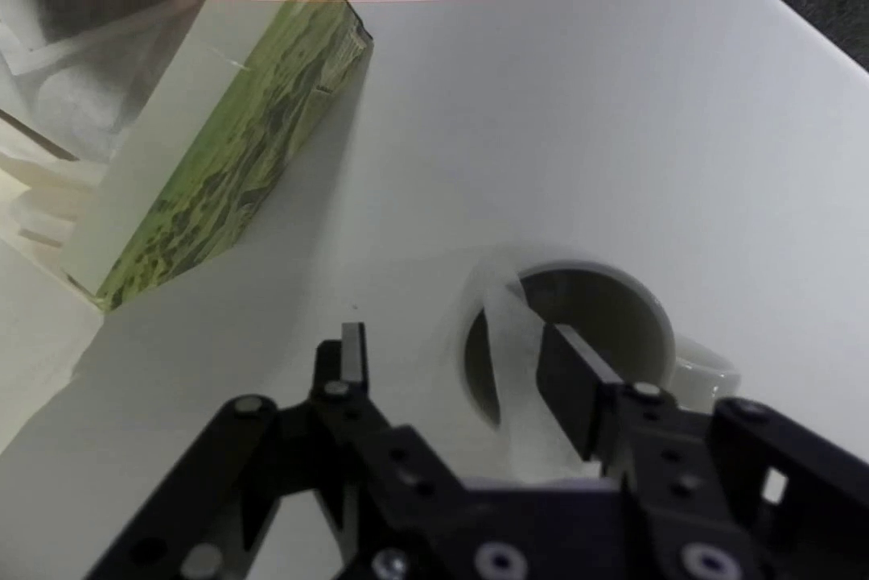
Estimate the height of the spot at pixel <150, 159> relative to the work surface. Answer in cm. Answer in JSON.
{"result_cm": 13.1}
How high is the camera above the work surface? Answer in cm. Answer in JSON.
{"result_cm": 30.3}
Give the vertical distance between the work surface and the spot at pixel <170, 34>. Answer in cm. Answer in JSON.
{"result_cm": 6.5}
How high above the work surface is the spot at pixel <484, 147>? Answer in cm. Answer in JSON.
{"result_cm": 0.0}
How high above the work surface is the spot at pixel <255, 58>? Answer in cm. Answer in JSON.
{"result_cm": 12.9}
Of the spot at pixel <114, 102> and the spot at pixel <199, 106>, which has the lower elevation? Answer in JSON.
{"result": "spot at pixel <114, 102>"}
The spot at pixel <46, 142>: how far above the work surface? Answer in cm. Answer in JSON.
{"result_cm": 7.1}
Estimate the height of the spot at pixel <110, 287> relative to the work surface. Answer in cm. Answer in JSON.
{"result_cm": 12.8}
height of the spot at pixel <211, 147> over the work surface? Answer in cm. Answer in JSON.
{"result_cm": 12.4}
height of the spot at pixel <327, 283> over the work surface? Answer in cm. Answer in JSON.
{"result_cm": 0.0}
